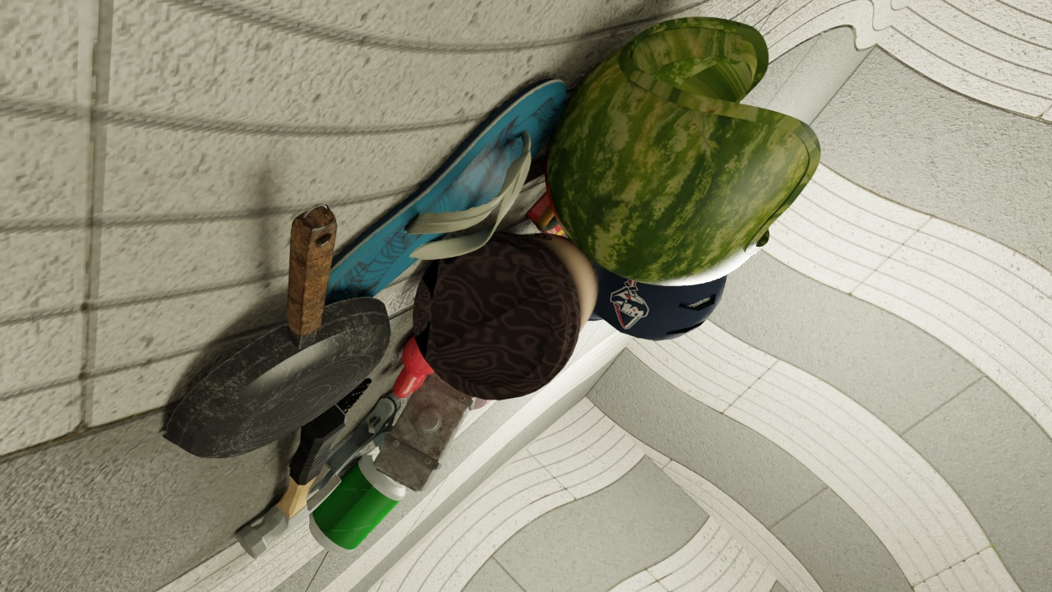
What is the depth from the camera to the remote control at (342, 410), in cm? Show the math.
Edges: (301, 436), (371, 381)
Real span across the line of sight ≈ 10.4 cm
Span in the image = sqrt((371 - 301)^2 + (436 - 381)^2) = 89 px
Focal length ≈ 750 px
Depth = focal length * real span / span in the image = 750 * 10.4 / 89 = 87.6 cm
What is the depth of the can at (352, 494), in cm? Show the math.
Edges: (385, 474), (320, 544)
Real span across the line of sight ≈ 14.3 cm
Span in the image = sqrt((385 - 320)^2 + (544 - 474)^2) = 96 px
Depth = focal length * real span / span in the image = 750 * 14.3 / 96 = 111.7 cm
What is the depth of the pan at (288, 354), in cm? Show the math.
Edges: (334, 215), (185, 451)
Real span across the line of sight ≈ 21.2 cm
Span in the image = sqrt((334 - 185)^2 + (451 - 215)^2) = 279 px
Depth = focal length * real span / span in the image = 750 * 21.2 / 279 = 57.0 cm
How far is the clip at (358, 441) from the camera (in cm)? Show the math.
Edges: (399, 399), (315, 490)
Real span across the line of sight ≈ 17.0 cm
Span in the image = sqrt((399 - 315)^2 + (490 - 399)^2) = 124 px
Depth = focal length * real span / span in the image = 750 * 17.0 / 124 = 102.8 cm
